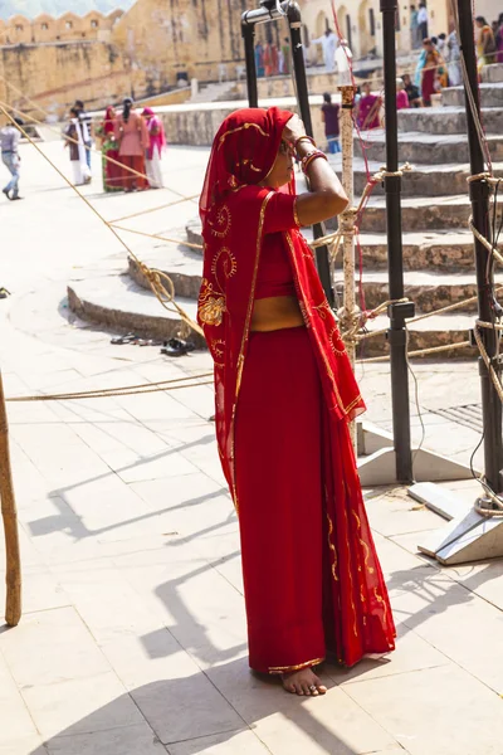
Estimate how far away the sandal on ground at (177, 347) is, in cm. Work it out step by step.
Edges: (161, 347), (193, 347)
Real size ≈ 23.3 cm
Size in the image = 193 - 161 = 32 px
Focal length ≈ 1190 px
Depth = focal length × real size / size in the image = 1190 × 23.3 / 32 = 866.5 cm
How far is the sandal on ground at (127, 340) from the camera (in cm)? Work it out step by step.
Edges: (110, 340), (140, 338)
Real size ≈ 22.5 cm
Size in the image = √((140 - 110)² + (340 - 338)²) = 30 px
Depth = focal length × real size / size in the image = 1190 × 22.5 / 30 = 892.5 cm
